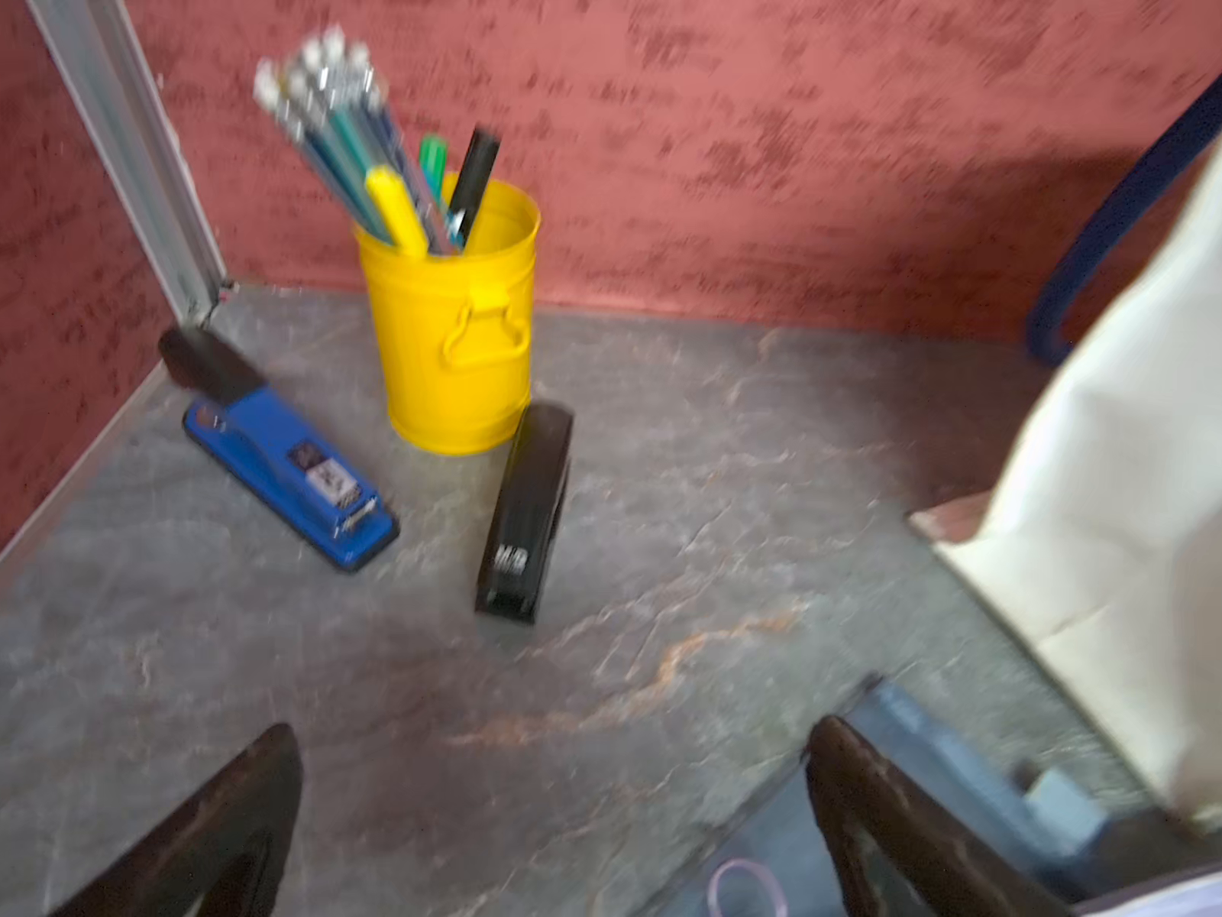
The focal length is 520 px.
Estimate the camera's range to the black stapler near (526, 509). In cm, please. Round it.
24 cm.

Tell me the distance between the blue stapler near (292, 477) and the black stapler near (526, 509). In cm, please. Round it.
11 cm.

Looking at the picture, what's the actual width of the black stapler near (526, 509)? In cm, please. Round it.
3 cm.

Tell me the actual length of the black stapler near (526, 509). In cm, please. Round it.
10 cm.

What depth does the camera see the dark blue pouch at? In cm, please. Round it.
21 cm.

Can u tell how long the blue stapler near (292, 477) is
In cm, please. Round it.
15 cm.

